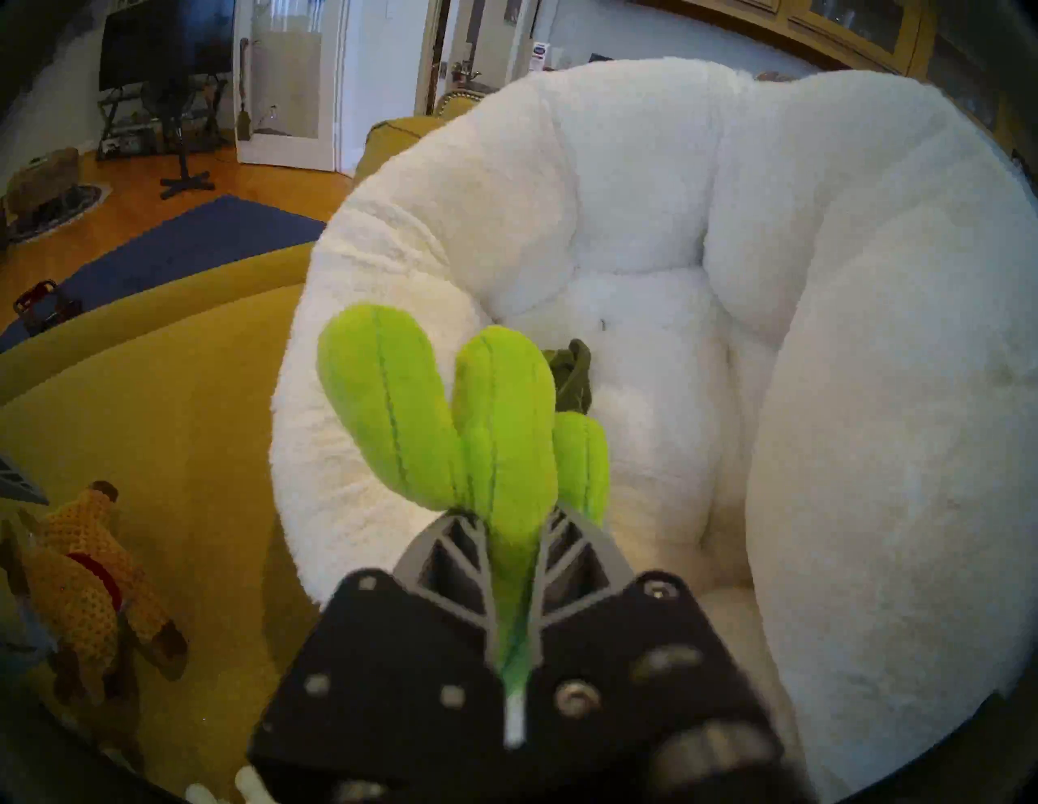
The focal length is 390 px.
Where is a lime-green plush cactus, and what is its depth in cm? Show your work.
Location: (495, 456)
Opposite edges: (409, 499), (555, 406)
Size in pixels = √((555 - 409)² + (499 - 406)²) = 173 px
Physical size ≈ 4.4 cm
Distance from the camera = focal length × physical size / size in pixels = 390 × 4.4 / 173 = 9.9 cm
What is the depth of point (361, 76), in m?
2.47
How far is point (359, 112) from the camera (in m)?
2.65
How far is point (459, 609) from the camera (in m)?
0.07
